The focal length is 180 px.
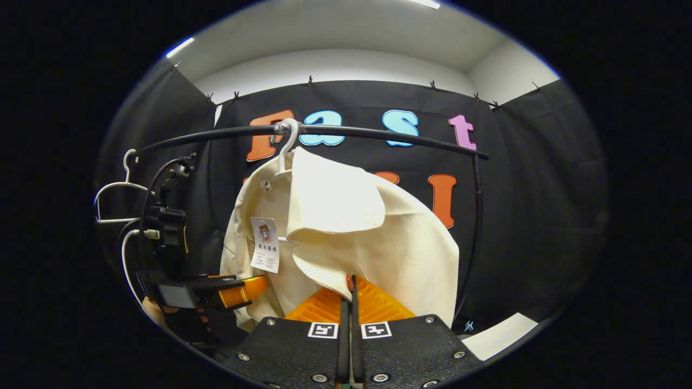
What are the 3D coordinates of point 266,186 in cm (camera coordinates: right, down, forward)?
(-12.6, -2.1, 24.5)

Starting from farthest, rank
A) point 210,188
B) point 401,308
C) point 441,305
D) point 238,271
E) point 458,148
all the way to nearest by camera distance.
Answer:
point 210,188 → point 458,148 → point 238,271 → point 441,305 → point 401,308

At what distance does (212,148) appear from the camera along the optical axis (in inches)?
29.19

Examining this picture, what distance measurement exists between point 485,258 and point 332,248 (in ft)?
3.471

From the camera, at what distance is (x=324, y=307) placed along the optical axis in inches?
3.55

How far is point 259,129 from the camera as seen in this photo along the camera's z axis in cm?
23.2

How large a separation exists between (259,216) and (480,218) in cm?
46.0

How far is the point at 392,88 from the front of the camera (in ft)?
2.649

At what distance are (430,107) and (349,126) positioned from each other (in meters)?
0.497

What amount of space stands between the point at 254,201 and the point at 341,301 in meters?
0.223

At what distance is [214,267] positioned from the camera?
0.797 meters

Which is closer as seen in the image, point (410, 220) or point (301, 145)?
point (410, 220)

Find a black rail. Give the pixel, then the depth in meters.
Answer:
(378,132), 0.267 meters

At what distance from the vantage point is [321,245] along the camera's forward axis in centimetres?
13.9

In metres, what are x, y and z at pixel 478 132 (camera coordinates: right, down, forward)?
(0.781, -0.446, 0.726)

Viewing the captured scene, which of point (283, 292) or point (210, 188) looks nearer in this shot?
point (283, 292)

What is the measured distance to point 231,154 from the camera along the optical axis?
826mm

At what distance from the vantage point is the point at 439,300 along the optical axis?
10.8 cm
